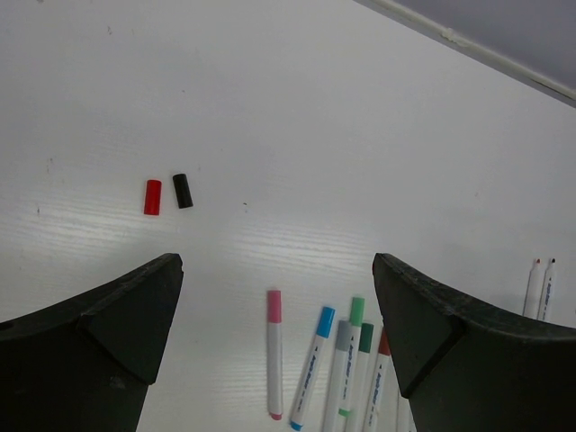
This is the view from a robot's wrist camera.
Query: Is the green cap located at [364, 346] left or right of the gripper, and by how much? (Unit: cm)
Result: Around 8.6 centimetres to the right.
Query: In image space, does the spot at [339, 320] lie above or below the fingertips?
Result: The spot at [339, 320] appears below the fingertips in the photo.
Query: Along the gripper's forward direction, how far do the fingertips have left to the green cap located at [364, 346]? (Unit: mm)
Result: Around 51 millimetres forward.
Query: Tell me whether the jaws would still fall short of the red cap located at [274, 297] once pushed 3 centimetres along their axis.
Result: Yes
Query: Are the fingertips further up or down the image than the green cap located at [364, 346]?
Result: The fingertips are further up in the image.
